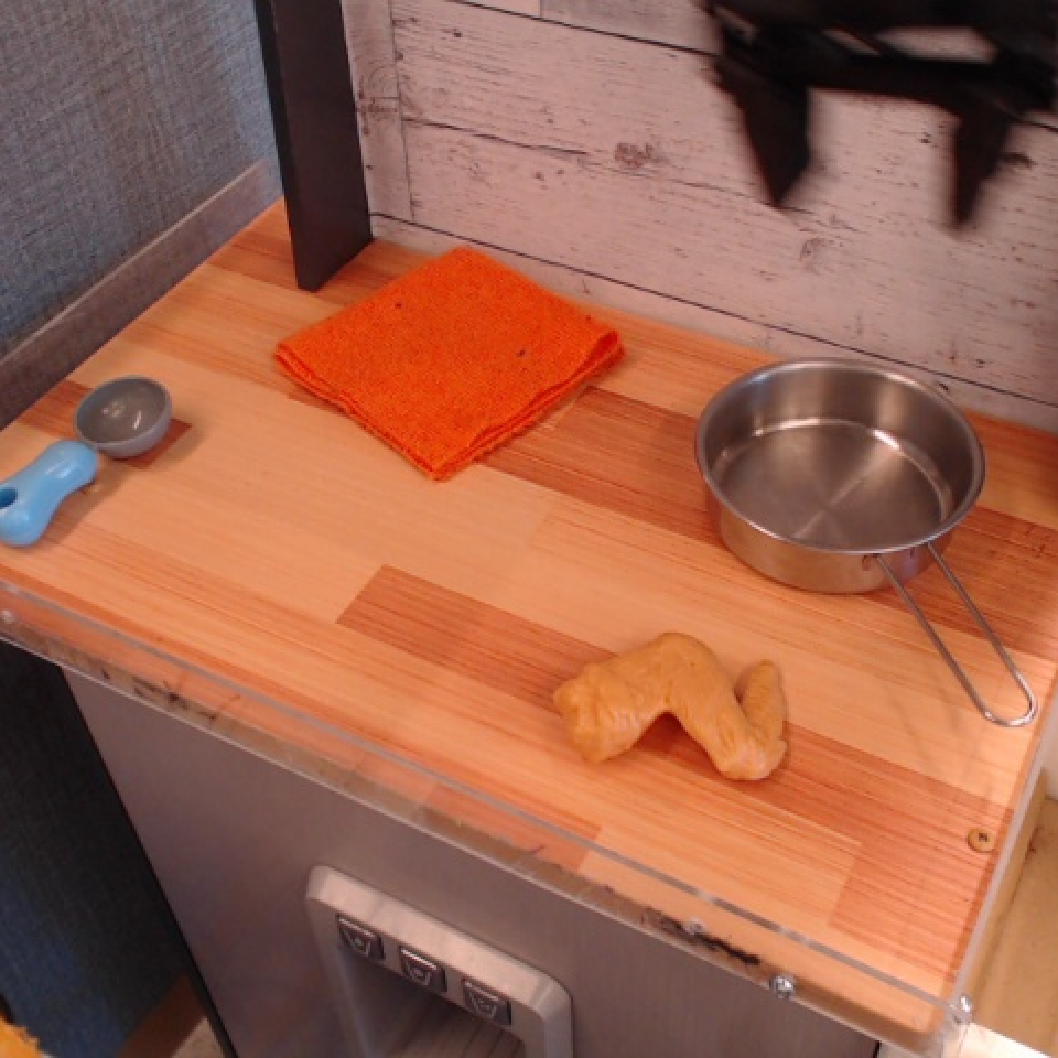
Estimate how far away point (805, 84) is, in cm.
37.7
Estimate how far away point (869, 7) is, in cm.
34.0
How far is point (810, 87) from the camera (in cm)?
37.7
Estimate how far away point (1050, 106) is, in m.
0.345
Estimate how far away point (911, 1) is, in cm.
33.8
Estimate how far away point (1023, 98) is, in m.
0.347
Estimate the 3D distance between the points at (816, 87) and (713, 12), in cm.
3.6
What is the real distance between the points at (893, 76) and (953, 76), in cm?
1.6
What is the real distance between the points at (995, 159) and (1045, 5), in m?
0.040
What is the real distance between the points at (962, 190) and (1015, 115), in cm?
2.5
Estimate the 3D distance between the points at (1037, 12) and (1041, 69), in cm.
1.5
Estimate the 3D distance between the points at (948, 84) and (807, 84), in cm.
4.1
